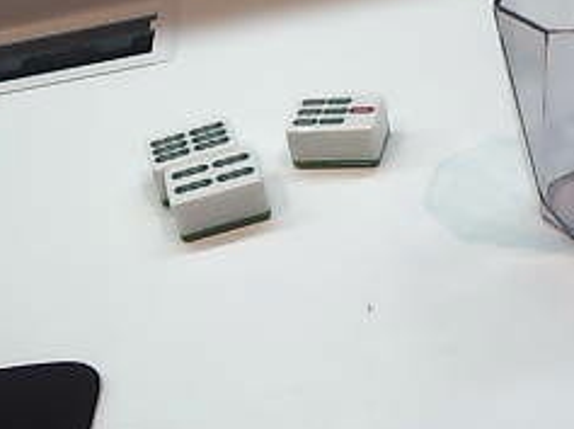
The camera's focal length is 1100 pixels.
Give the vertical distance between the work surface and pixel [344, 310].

0.0 cm.

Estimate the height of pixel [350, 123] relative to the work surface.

2.2 cm.

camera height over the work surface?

28.9 cm.

